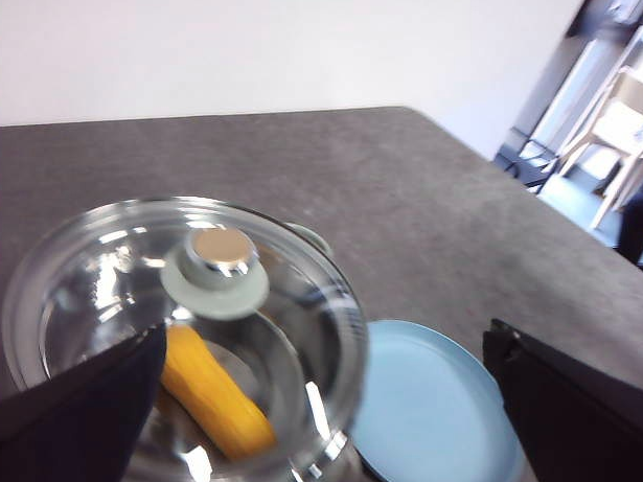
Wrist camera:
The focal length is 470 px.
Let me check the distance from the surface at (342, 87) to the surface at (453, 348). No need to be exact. I'd say 64 centimetres.
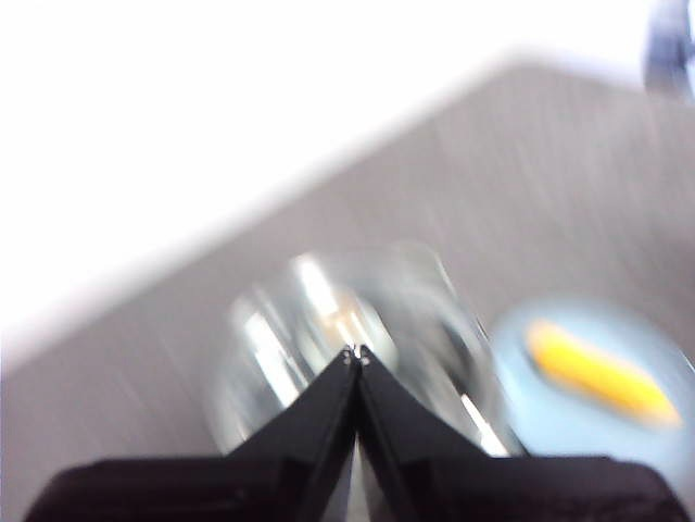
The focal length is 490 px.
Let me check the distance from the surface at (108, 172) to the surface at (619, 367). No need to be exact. I'd say 69 centimetres.
